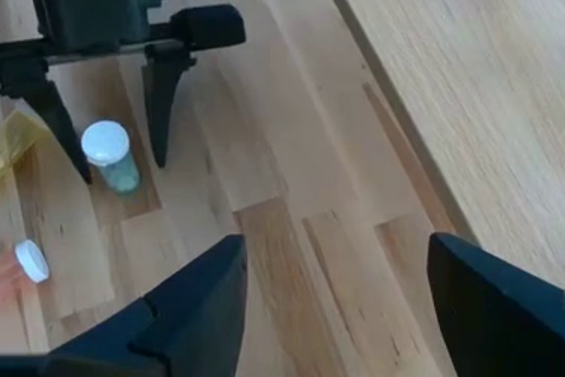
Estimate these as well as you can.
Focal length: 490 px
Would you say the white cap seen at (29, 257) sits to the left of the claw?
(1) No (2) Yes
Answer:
(2) Yes
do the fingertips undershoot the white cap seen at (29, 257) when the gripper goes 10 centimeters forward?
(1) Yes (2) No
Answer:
(1) Yes
